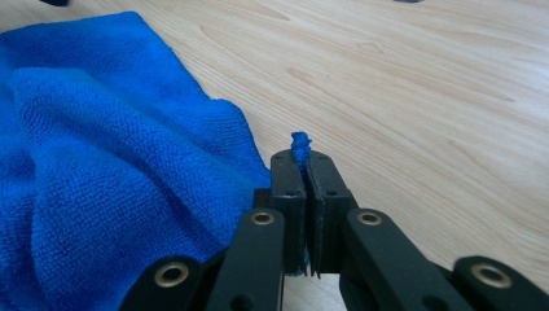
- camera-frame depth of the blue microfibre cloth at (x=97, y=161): 143 mm
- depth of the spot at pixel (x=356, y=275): 67 mm
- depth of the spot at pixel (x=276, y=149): 170 mm
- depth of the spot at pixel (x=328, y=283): 130 mm
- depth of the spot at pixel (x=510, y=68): 204 mm
